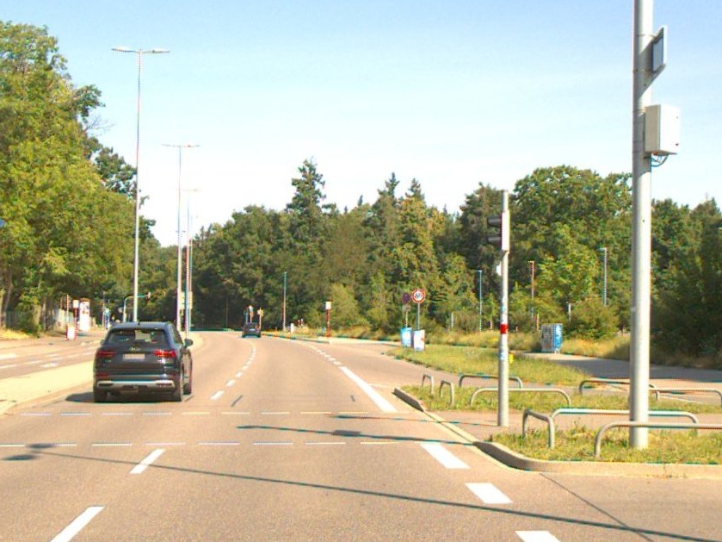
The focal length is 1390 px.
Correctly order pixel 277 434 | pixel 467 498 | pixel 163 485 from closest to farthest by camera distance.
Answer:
pixel 467 498 → pixel 163 485 → pixel 277 434

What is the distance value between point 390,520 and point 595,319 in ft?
204

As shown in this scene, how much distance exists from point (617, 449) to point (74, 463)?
602 centimetres

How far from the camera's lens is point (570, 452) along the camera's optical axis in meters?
15.0

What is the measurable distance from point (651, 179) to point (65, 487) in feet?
24.9

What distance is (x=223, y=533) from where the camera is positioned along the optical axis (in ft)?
32.8

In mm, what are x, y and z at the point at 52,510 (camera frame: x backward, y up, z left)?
(-11223, -1857, 2515)

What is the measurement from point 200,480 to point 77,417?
1041cm

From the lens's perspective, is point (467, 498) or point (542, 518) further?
point (467, 498)

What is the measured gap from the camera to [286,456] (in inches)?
631

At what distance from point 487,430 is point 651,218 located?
4885 mm

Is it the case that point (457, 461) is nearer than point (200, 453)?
Yes

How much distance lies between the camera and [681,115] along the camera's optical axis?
16255 millimetres

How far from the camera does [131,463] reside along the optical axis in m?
15.4

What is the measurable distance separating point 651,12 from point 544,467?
534 centimetres

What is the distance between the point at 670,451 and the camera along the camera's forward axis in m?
15.1

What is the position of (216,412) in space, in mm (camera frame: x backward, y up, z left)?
(-24459, -2385, 2563)

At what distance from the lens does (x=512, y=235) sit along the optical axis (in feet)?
70.0

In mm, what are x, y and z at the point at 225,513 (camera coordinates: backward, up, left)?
(-11021, -1848, 1080)

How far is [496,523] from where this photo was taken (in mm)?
10563

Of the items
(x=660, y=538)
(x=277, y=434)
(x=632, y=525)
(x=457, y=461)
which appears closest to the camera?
(x=660, y=538)

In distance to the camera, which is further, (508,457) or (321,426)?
(321,426)

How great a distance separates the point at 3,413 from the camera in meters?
24.6
